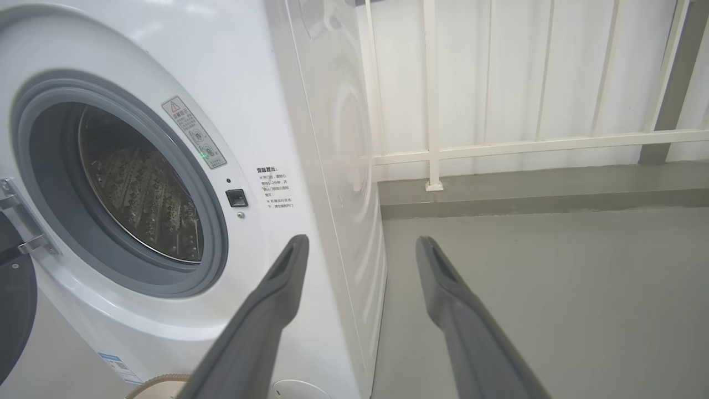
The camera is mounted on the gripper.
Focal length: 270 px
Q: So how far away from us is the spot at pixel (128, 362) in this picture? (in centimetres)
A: 51.5 centimetres
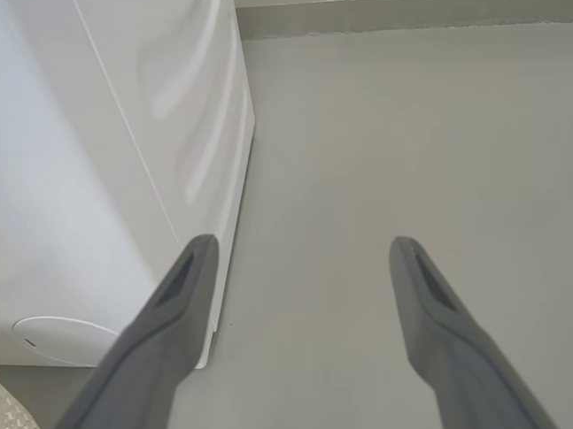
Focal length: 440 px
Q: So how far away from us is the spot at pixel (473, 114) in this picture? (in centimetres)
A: 64.7 centimetres
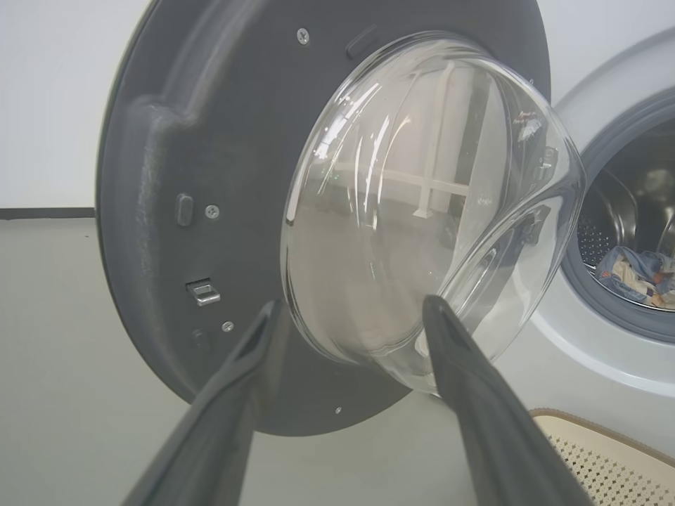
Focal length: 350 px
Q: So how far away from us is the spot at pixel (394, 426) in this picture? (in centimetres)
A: 62.0 centimetres
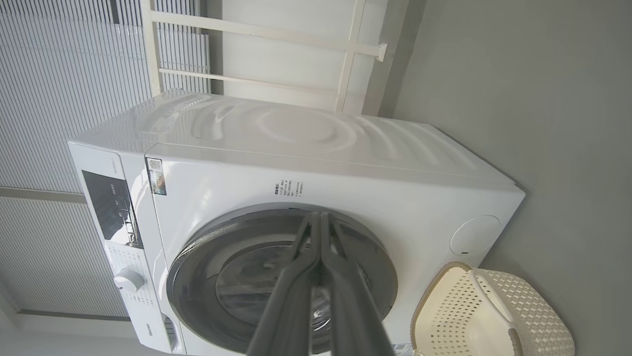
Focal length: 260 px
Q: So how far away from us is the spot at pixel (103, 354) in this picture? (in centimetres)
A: 167.4 centimetres
